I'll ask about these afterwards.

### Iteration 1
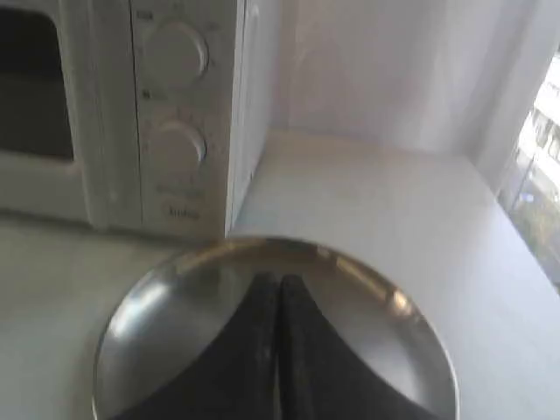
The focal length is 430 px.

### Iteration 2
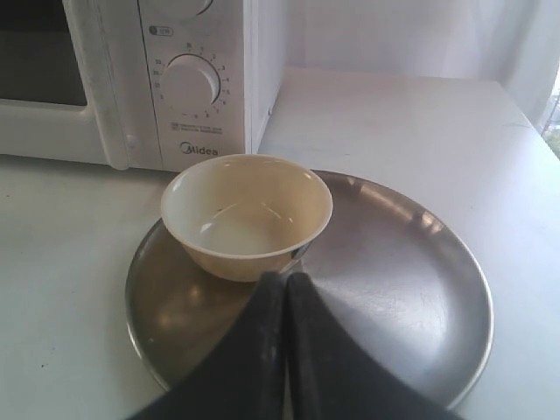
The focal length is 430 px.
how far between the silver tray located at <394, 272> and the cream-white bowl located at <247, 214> about 13.5 cm
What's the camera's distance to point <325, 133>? about 54.7 cm
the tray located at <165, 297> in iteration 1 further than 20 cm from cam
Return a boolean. true
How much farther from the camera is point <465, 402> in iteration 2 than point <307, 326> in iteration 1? 17.0 cm
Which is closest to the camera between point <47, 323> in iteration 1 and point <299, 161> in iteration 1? point <47, 323> in iteration 1
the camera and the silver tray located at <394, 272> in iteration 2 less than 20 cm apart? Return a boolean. false
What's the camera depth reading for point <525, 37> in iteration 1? about 67.4 cm
